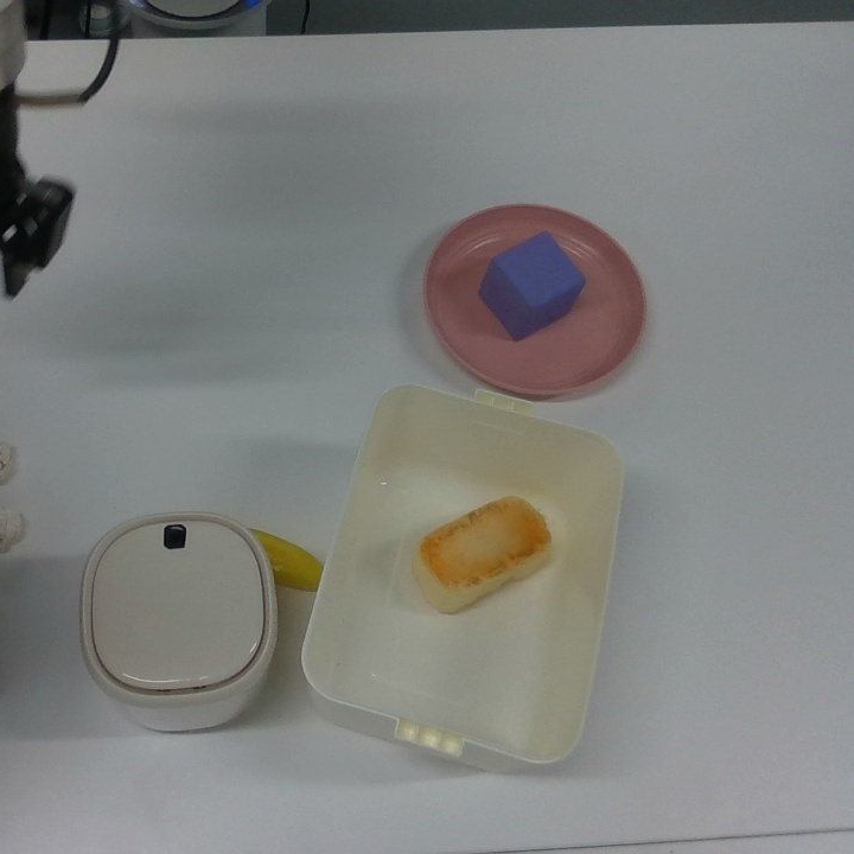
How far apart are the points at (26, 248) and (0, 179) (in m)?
0.051
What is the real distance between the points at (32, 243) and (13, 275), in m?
0.050
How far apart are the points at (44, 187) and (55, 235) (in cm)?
4.4
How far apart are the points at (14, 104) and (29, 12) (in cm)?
5.0
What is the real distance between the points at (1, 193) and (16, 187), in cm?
1.0
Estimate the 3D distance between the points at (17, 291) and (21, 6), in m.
0.207
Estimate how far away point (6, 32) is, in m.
0.524
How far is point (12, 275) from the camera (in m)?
0.683
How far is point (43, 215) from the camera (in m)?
0.614
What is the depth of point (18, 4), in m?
0.525
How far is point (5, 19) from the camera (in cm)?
51.9
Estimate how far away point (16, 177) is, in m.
0.616
